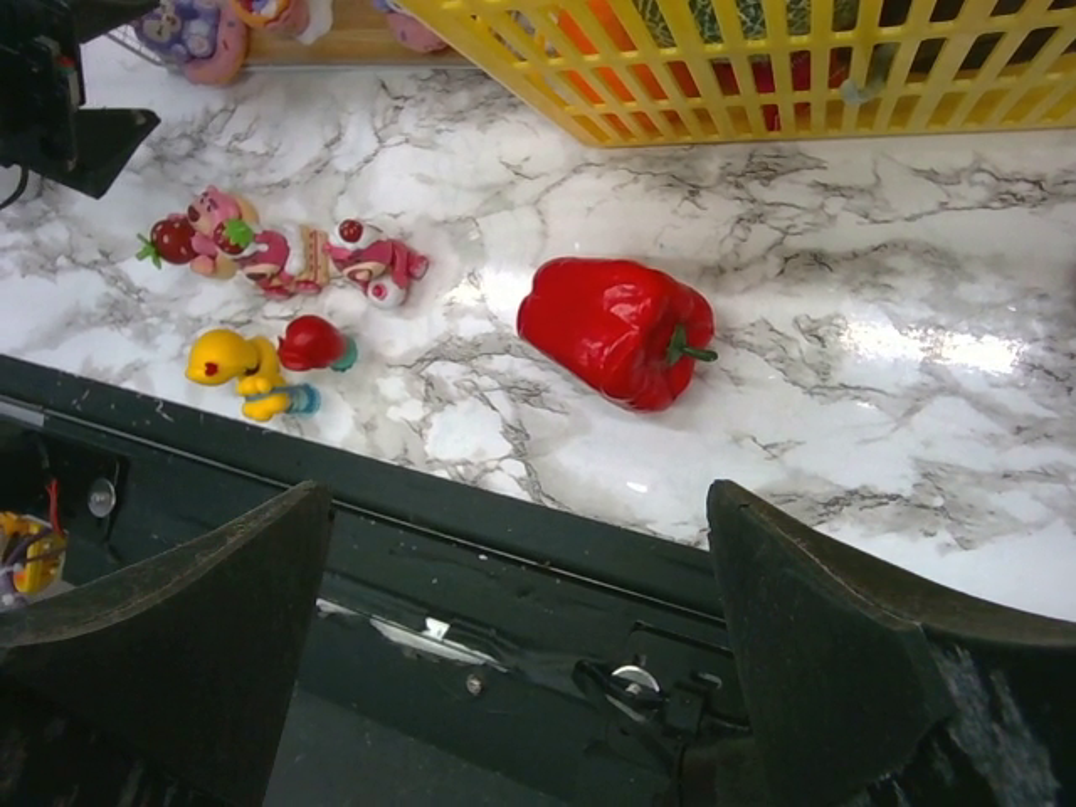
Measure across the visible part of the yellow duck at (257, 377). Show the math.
Physical size: about 7.4 cm
Edge pixels: (198, 340), (294, 401)
Size in the image = sqrt((294 - 198)^2 + (401 - 340)^2) = 114 px
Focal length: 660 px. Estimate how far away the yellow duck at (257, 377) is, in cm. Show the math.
Distance from the camera = focal length * physical size / size in the image = 660 * 7.4 / 114 = 42.8 cm
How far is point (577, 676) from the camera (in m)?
0.369
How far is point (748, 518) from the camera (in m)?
0.117
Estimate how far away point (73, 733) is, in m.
0.067
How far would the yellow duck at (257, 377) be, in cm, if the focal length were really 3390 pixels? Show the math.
Distance from the camera = focal length * physical size / size in the image = 3390 * 7.4 / 114 = 220.1 cm
